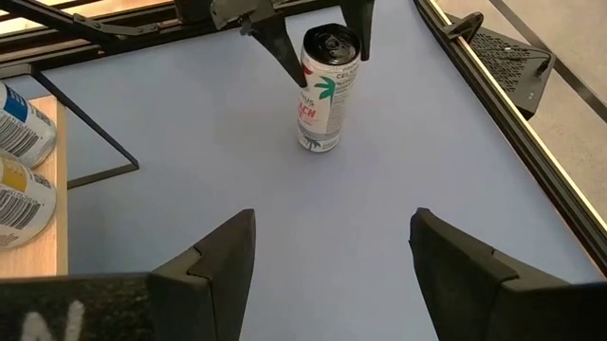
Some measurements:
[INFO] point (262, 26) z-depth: 268 millimeters
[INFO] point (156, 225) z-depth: 382 millimeters
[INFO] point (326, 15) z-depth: 551 millimeters
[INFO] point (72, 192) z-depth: 401 millimeters
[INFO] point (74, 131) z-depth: 441 millimeters
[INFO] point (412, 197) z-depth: 410 millimeters
